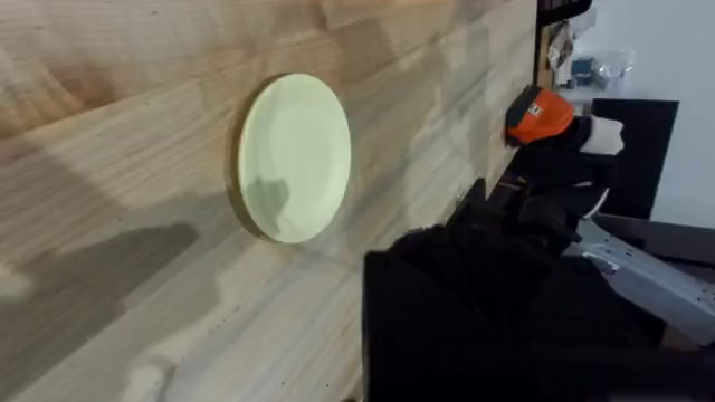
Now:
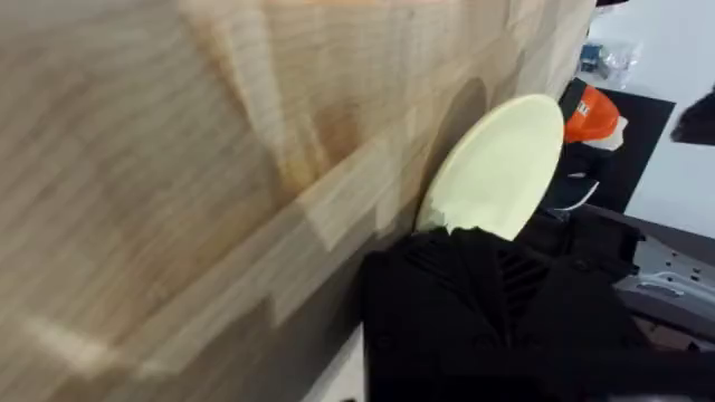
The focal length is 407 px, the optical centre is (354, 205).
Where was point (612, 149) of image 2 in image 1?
[614, 153]
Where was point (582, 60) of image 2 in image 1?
[574, 74]
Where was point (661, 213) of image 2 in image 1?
[691, 215]
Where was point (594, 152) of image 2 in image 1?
[594, 158]
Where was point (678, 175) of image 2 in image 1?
[699, 173]
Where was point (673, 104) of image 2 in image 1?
[675, 103]
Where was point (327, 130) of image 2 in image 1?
[71, 82]
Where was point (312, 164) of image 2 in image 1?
[61, 103]
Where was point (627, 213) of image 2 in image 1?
[652, 219]
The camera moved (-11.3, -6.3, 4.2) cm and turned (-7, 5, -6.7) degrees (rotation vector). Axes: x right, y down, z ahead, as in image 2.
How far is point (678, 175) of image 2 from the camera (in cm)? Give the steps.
In image 1: (699, 173)
Lens distortion: small
Without the rotation = (699, 173) rotated by (7, -5, 6.7) degrees = (649, 163)
Disparity in x = 649 − 678 = -29 px
Pixels from centre = 649 − 354 = 295 px
Depth = (focal length × move right − pixels from centre × move ahead) / disparity = (407 × (-11.3) − 295 × 4.2) / (-29) = (-4599.1 − 1239) / (-29) = -5838.1 / (-29) = 201.3 cm
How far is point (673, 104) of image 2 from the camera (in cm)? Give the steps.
In image 1: (675, 103)
Lens distortion: small
Without the rotation = (675, 103) rotated by (7, -5, 6.7) degrees = (642, 92)
Disparity in x = 642 − 673 = -31 px
Pixels from centre = 642 − 354 = 288 px
Depth = (focal length × move right − pixels from centre × move ahead) / disparity = (407 × (-11.3) − 288 × 4.2) / (-31) = (-4599.1 − 1209.6) / (-31) = -5808.7 / (-31) = 187.4 cm
